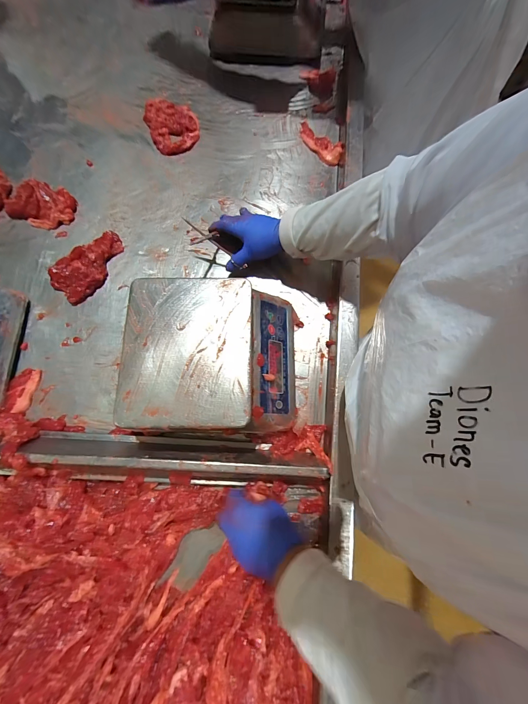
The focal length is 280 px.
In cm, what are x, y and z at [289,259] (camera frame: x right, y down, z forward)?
(5.0, -18.6, 56.7)

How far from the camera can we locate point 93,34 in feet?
2.266

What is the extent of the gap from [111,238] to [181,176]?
216 mm

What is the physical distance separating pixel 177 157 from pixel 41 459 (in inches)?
25.84

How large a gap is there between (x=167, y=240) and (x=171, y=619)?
0.662m

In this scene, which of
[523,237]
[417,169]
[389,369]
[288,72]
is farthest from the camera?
[288,72]

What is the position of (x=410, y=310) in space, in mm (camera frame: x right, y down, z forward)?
(131, -37, 251)

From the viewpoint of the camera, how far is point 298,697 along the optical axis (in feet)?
1.280

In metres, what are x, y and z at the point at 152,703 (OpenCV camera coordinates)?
(-0.146, 0.461, 0.369)

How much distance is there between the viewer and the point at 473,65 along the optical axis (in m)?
0.679

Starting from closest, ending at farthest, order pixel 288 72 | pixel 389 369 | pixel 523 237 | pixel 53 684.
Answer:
pixel 523 237, pixel 389 369, pixel 53 684, pixel 288 72

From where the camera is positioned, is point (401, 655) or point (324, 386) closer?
point (401, 655)

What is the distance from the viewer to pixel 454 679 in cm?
21.0

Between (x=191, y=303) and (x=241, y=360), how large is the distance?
119 mm

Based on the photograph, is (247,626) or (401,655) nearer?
(401,655)

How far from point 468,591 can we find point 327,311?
45.0cm

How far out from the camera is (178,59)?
75.3 centimetres

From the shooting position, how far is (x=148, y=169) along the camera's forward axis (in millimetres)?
639

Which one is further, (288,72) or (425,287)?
(288,72)

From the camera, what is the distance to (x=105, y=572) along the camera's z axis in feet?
1.393

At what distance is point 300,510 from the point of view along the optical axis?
458 millimetres

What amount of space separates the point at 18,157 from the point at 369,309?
1263 mm

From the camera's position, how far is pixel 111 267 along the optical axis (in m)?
0.575
